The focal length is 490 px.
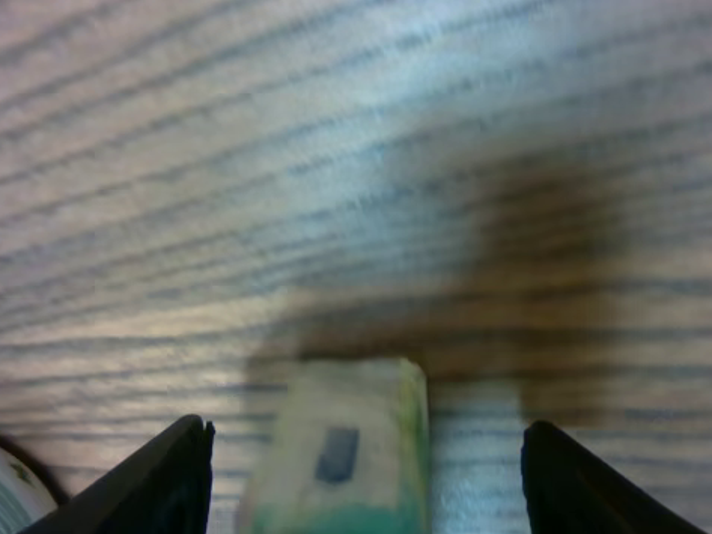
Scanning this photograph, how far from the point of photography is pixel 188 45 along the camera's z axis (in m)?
0.102

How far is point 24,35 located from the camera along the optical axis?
11.0cm

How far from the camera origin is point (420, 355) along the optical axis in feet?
0.346

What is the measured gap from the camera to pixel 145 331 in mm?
119

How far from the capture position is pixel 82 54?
0.108 meters

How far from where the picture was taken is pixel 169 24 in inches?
4.03

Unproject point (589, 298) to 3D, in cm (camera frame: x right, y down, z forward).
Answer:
(4.7, 0.6, 9.5)

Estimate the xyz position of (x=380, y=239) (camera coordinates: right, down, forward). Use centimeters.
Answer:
(0.5, -0.6, 10.2)

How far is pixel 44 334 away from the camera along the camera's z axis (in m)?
0.126

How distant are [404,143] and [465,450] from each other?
68 mm

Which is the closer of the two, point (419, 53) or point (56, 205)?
point (419, 53)

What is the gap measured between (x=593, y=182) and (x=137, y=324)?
0.106m

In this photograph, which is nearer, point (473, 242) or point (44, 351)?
point (473, 242)

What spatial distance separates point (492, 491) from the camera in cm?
10.8

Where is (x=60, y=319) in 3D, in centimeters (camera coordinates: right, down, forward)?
(-7.3, 1.3, 12.4)

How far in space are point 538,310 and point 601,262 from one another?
15 mm

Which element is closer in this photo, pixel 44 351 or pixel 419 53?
pixel 419 53

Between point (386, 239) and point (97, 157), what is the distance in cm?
6.8

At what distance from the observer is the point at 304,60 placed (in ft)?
0.321

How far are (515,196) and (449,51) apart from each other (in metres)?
0.030

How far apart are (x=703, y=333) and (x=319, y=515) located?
0.262 ft
